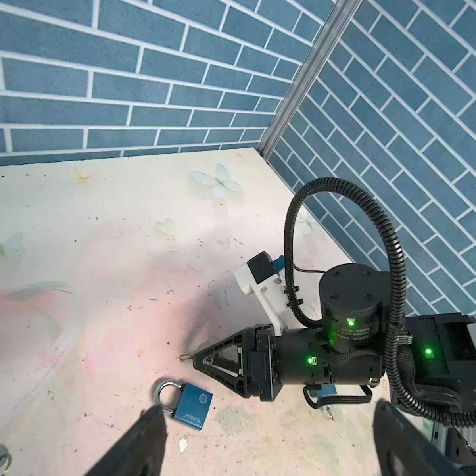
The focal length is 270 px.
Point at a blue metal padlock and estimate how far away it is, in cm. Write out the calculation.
Pixel: (192, 409)
Opposite edges: (155, 390), (207, 412)
Span in pixels = sqrt((207 - 155)**2 + (412 - 390)**2) = 56 px
Physical span ~ 6.3 cm
Distance = focal length * physical span / span in pixels = 270 * 6.3 / 56 = 30.4 cm
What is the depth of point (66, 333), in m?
0.287
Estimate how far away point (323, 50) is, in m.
0.615
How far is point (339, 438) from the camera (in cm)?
38.8
